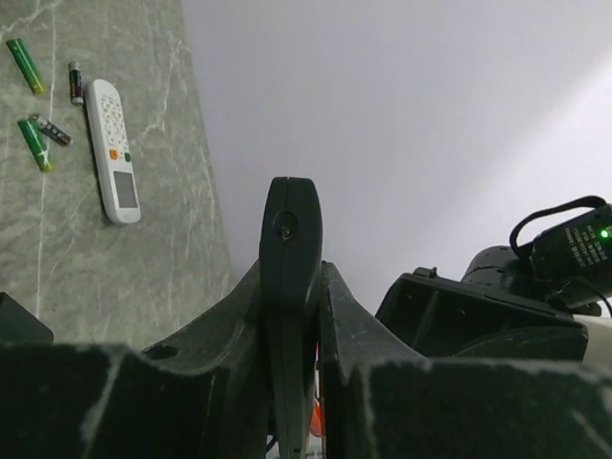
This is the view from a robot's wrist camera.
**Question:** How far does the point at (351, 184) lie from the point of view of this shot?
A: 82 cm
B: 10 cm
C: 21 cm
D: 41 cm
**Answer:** A: 82 cm

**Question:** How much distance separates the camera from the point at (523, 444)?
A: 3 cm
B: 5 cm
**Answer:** A: 3 cm

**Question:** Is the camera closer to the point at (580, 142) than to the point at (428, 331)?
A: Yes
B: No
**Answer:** B: No

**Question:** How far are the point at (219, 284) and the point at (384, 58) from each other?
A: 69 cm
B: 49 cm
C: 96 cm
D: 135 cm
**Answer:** B: 49 cm

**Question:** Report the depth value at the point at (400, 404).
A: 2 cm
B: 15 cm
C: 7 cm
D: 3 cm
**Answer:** D: 3 cm

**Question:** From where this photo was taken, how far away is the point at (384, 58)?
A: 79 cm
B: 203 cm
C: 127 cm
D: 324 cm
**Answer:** A: 79 cm

